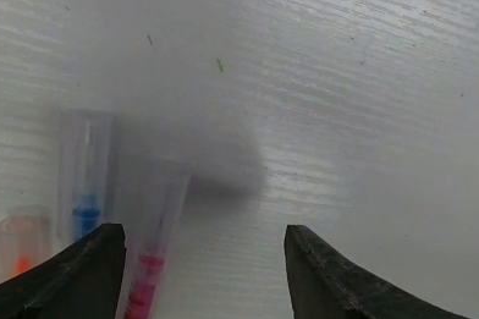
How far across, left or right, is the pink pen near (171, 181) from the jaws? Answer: Around 1.1cm left.
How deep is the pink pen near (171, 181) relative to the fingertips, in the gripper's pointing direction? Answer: 1.8cm in the pointing direction.
